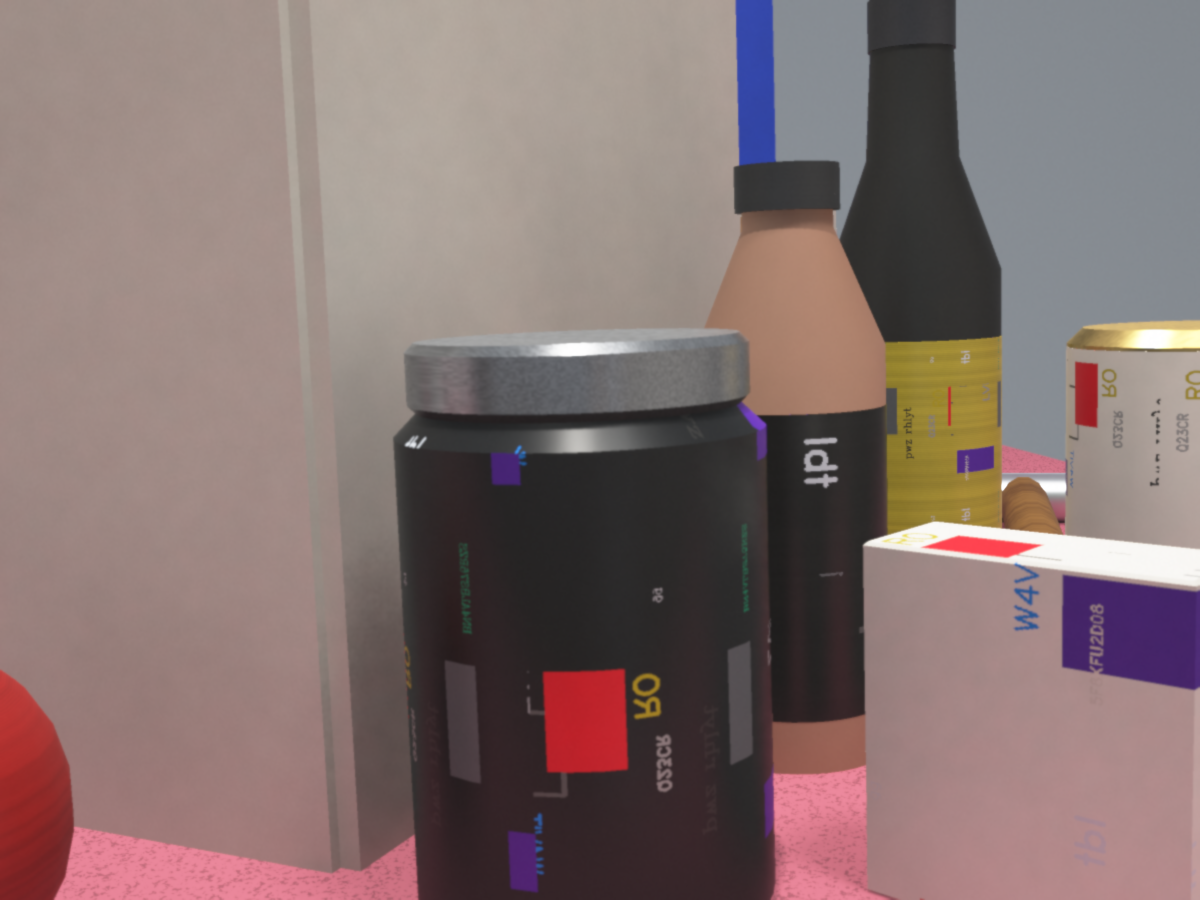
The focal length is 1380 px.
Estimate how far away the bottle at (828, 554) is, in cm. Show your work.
Physical size ≈ 17.1 cm
Edge pixels: (768, 162), (861, 766)
Size in pixels = √((861 - 768)² + (766 - 162)²) = 611 px
Depth = focal length · physical size / size in pixels = 1380 · 17.1 / 611 = 38.6 cm
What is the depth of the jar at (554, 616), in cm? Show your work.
Physical size ≈ 7.6 cm
Edge pixels: (403, 620), (769, 612)
Size in pixels = √((769 - 403)² + (620 - 612)²) = 366 px
Depth = focal length · physical size / size in pixels = 1380 · 7.6 / 366 = 28.7 cm
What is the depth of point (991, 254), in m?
0.472
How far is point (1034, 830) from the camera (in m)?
0.283
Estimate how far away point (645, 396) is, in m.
0.264
